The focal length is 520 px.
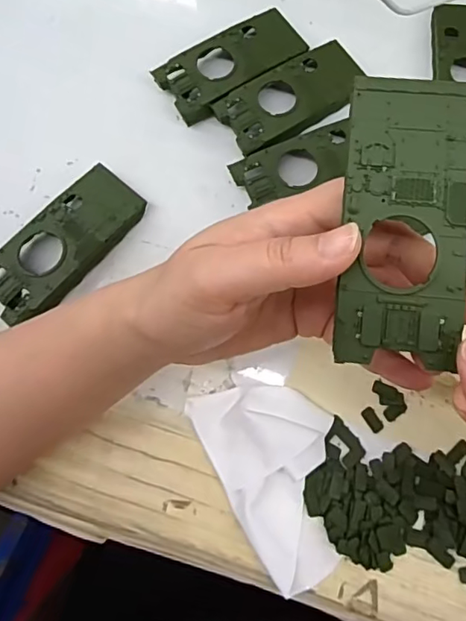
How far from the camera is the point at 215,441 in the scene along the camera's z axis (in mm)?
317

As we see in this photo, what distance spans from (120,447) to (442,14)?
360 millimetres

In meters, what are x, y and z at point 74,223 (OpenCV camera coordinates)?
(-0.098, -0.058, 0.339)

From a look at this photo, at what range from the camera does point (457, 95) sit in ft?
0.56

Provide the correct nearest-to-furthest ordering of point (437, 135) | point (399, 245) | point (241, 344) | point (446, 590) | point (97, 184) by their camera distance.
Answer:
1. point (437, 135)
2. point (399, 245)
3. point (241, 344)
4. point (446, 590)
5. point (97, 184)

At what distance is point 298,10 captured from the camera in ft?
1.17

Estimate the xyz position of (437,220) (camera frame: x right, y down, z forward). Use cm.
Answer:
(7.3, -3.2, 17.4)

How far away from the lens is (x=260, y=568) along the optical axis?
31.0 cm

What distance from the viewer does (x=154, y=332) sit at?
21.9 centimetres

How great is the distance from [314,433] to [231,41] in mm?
263

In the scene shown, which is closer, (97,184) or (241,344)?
(241,344)

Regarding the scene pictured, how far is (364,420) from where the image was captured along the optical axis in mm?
313

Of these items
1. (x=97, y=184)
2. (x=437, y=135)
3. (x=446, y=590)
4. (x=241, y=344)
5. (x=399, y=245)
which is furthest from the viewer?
(x=97, y=184)

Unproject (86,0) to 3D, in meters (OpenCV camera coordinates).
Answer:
(-0.113, -0.237, 0.373)

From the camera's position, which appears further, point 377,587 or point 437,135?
point 377,587

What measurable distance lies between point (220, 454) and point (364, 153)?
0.20 meters

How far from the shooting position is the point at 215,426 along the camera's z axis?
12.57 inches

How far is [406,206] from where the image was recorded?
0.578 feet

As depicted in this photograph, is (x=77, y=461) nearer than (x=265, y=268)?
No

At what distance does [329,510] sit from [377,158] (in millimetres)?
206

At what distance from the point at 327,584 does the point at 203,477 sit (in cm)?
8.6

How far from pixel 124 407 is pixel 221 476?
0.07 m

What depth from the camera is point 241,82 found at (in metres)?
0.33
